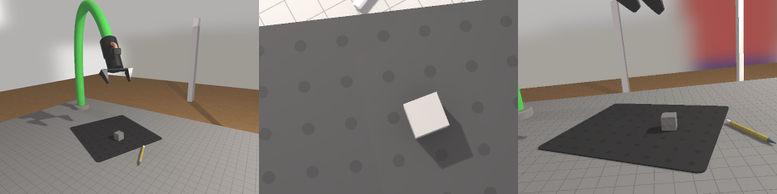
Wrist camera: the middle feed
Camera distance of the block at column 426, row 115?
30.3 centimeters
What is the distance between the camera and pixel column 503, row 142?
32.5 centimeters
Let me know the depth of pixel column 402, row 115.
33.3 centimeters
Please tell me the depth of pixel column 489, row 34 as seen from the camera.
33.9 centimeters
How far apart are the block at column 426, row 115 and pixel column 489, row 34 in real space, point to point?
9.8 centimeters
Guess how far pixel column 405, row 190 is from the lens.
32.4 centimeters
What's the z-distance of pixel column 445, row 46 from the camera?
33.9 centimeters
